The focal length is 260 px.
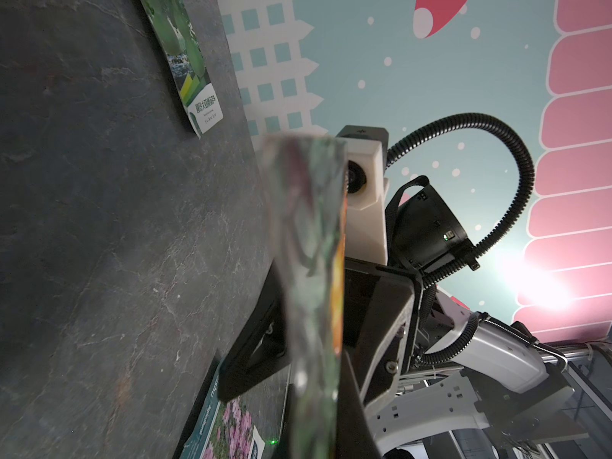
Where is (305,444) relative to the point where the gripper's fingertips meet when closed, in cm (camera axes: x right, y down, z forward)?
(-0.8, -0.4, -3.9)

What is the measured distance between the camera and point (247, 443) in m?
0.330

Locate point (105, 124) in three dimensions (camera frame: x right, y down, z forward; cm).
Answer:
(-14.1, -7.0, 19.3)

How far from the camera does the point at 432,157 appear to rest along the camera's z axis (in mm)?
556

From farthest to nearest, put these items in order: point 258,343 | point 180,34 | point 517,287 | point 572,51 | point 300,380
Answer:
1. point 517,287
2. point 572,51
3. point 180,34
4. point 258,343
5. point 300,380

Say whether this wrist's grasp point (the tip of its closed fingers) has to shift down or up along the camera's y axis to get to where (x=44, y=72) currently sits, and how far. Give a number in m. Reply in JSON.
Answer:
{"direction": "up", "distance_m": 0.133}

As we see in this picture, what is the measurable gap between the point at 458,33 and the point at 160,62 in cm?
52.6

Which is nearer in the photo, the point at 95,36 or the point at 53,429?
the point at 53,429

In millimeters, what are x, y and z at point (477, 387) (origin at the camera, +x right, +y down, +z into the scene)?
(268, 230, 383)

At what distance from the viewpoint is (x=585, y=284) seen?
64.9 centimetres

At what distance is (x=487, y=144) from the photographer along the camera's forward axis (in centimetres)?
53.5

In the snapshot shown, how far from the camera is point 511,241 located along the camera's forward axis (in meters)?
0.617

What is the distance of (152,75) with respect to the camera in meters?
0.251

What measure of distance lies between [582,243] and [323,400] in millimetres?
894

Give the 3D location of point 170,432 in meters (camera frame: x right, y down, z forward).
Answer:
(-0.107, 0.152, 0.218)

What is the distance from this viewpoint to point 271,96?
543 mm

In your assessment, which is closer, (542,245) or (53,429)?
(53,429)

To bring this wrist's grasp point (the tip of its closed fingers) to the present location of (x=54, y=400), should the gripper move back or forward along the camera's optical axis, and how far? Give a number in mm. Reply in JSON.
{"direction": "forward", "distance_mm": 48}

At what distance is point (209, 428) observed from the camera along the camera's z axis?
0.255 metres

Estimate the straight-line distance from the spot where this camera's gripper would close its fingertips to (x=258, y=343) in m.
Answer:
0.053

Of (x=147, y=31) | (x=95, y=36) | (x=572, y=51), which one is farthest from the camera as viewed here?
(x=572, y=51)

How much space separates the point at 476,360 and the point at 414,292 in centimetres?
25.4

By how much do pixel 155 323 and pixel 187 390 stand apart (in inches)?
2.81

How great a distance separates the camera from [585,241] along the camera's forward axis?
1.974ft

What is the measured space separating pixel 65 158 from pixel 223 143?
0.246 m

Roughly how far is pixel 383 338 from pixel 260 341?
0.222 feet

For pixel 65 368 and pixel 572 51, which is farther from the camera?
pixel 572 51
